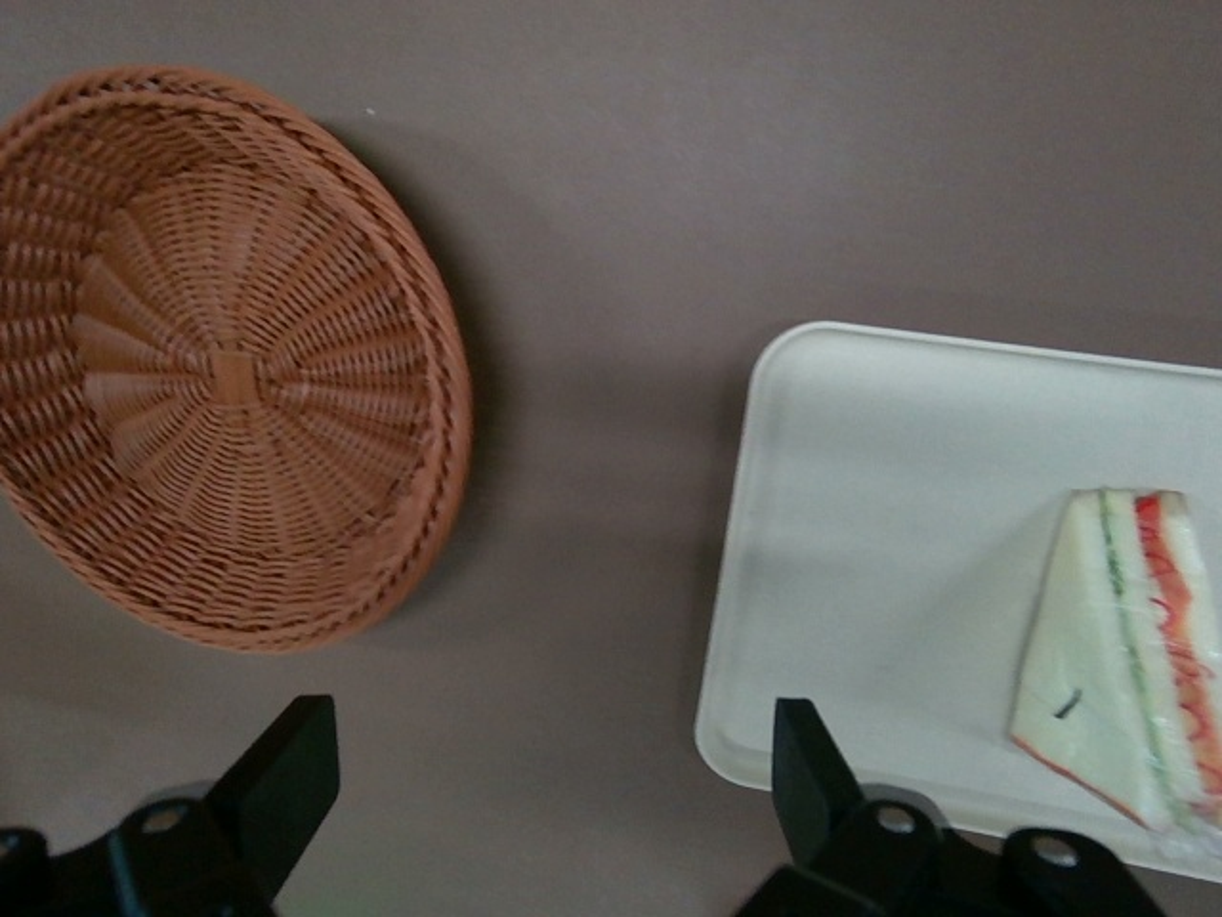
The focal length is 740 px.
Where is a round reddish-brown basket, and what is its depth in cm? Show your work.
Position in the image: (235, 383)
Opposite edges: (235, 81), (235, 648)
Size in the image = 648 - 81 = 567 px
True size ~ 28.5 cm
Depth = focal length * true size / size in the image = 740 * 28.5 / 567 = 37.2 cm
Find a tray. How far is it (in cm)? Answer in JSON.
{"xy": [909, 463], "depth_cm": 36.7}
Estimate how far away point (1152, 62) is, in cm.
30.6
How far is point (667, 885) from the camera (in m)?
0.47
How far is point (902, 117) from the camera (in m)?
0.33
